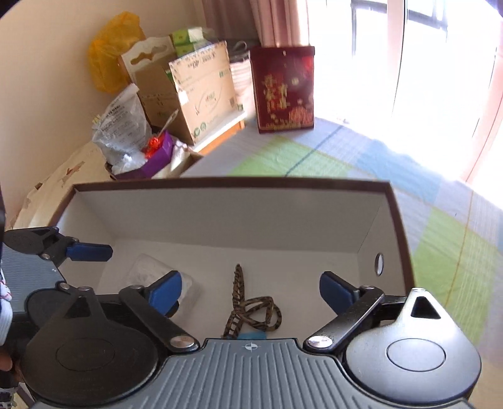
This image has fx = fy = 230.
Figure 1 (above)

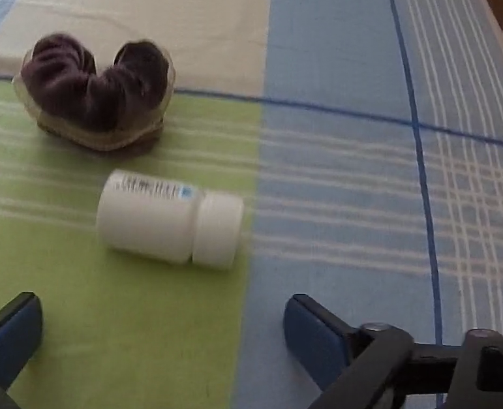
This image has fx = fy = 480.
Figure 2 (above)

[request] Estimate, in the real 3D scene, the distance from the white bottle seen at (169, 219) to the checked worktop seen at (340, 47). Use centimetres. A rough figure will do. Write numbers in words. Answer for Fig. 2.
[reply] fifteen centimetres
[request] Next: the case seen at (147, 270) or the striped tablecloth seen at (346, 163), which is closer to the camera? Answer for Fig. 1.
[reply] the case
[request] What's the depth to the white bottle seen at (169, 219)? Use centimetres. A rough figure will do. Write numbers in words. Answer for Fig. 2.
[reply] sixteen centimetres
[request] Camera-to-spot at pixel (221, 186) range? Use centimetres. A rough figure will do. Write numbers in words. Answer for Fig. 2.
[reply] nineteen centimetres
